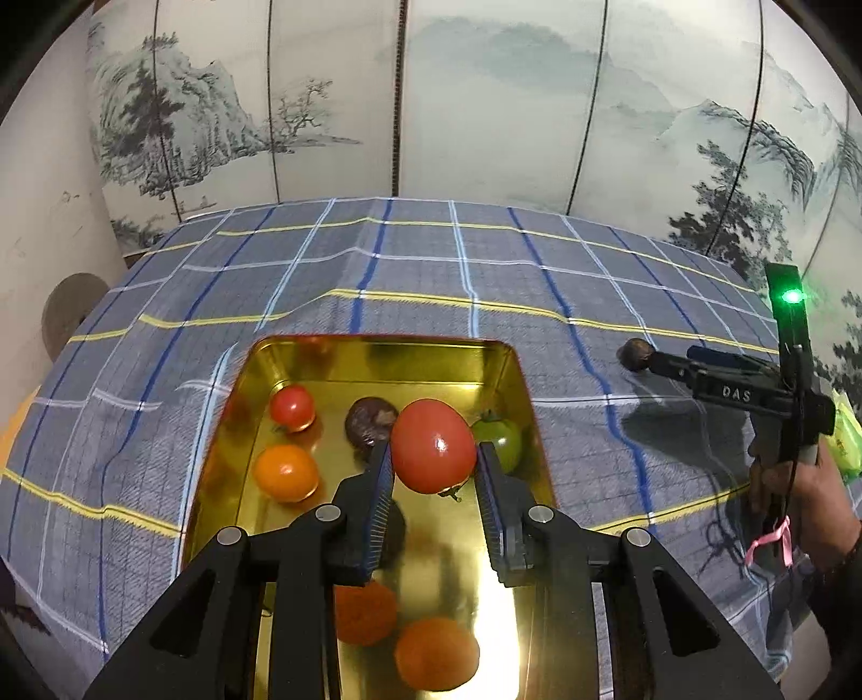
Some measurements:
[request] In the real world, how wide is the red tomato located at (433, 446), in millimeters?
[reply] 28 millimeters
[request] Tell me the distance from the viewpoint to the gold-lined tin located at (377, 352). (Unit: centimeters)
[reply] That's 21.8 centimeters.
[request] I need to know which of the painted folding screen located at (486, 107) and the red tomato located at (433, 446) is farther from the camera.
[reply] The farther one is the painted folding screen.
